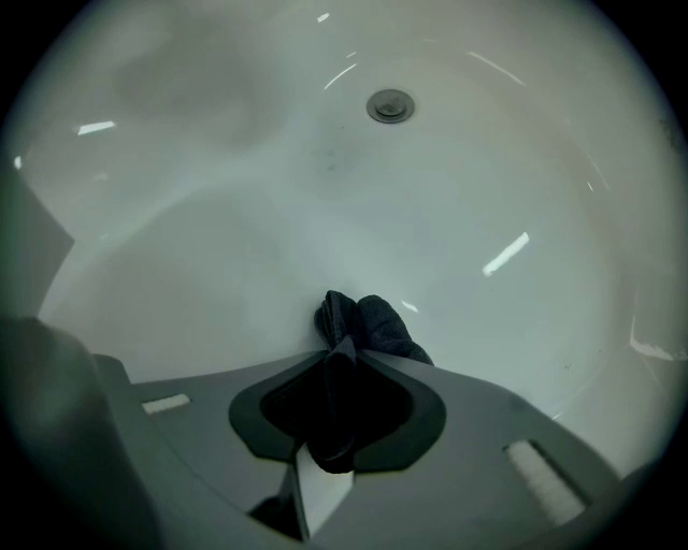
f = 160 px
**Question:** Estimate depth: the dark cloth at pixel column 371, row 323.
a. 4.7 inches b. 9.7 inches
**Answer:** a

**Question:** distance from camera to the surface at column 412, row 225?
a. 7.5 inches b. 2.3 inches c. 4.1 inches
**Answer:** a

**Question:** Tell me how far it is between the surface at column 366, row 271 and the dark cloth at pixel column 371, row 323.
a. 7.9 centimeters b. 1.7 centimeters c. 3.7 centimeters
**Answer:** a

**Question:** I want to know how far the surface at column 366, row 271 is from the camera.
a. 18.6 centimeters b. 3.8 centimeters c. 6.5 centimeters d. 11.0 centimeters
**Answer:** a

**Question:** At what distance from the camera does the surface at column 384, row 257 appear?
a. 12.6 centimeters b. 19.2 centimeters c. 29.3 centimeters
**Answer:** b

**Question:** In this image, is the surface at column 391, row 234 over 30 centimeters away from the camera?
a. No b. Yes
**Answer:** a

